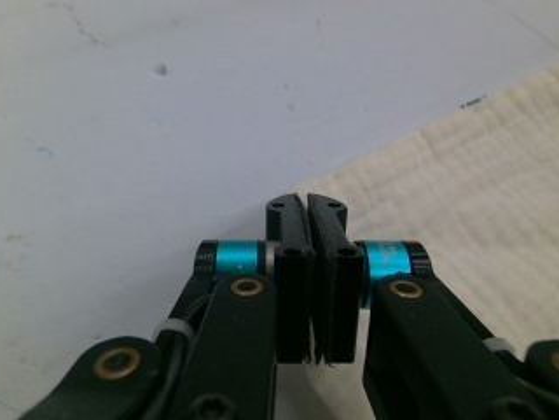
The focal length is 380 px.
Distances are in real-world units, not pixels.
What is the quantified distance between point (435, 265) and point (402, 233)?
1.5 cm

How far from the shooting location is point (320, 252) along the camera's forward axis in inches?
3.41

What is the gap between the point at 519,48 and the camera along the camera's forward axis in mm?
202

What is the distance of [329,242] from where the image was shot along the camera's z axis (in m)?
0.084

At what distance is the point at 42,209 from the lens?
0.408 feet

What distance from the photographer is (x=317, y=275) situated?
8.7cm

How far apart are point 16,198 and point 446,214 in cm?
15.3

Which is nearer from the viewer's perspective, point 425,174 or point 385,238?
point 385,238

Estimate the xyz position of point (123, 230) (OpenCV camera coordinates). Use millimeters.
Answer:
(-52, 7, 124)

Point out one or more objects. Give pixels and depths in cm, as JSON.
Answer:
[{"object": "cloth", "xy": [505, 191], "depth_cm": 15.2}]

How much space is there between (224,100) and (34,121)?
7.5 cm

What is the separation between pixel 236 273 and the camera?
0.253 feet

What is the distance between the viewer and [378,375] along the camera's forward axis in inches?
2.94

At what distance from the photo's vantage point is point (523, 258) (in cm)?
13.7

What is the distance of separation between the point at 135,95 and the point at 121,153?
30 millimetres

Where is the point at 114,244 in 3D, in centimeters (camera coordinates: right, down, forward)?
(-5.4, 1.1, 12.1)

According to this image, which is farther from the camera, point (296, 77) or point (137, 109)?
point (296, 77)

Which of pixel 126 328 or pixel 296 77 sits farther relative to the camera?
pixel 296 77
